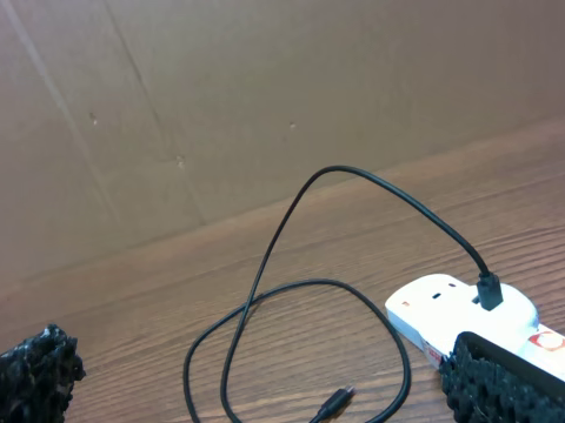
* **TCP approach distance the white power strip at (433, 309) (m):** 0.159
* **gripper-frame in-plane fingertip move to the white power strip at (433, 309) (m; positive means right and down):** [0.125, 0.117]
